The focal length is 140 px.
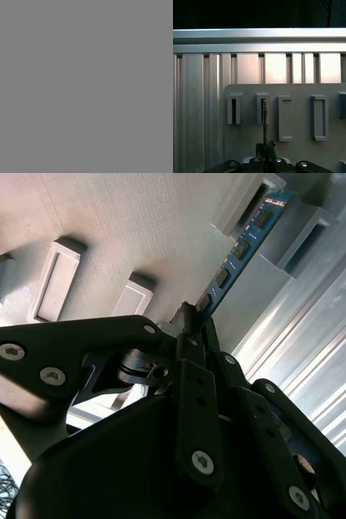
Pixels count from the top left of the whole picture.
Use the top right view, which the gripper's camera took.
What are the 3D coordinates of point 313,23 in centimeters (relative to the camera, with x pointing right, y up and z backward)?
(40.2, 46.7, -107.4)

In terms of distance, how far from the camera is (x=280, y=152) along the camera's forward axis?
19.7cm

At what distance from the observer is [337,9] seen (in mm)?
1095

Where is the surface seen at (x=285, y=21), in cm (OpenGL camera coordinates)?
(18.7, 48.5, -106.7)

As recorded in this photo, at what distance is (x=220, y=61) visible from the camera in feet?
0.674

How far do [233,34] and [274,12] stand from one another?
39.22 inches

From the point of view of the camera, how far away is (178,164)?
19.7 centimetres

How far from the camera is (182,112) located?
0.199 meters

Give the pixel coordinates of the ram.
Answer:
(264,119)

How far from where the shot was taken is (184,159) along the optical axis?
7.76 inches

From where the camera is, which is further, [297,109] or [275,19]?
[275,19]

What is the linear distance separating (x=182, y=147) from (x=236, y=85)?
11.8cm

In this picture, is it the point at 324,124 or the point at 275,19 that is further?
the point at 275,19

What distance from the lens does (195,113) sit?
0.654 ft

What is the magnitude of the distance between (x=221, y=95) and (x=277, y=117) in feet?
0.273

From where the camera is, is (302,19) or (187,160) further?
(302,19)

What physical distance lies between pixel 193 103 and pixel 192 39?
0.094 meters

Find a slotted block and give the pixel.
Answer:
(262,108)

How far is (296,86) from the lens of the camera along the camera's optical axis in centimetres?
20.0
